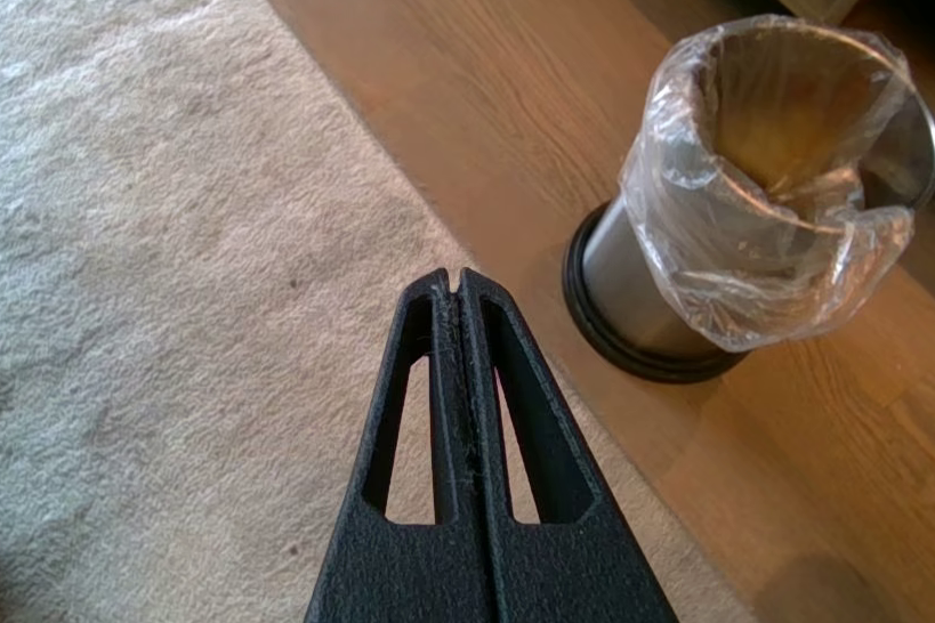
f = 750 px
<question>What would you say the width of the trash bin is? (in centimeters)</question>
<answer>In reality, the trash bin is 20.1cm wide.</answer>
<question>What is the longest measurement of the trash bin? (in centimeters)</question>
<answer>At its longest, the trash bin measures roughly 36.7cm.</answer>
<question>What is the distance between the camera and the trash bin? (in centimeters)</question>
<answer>The distance from the camera to the trash bin comes out to 54.1cm.</answer>
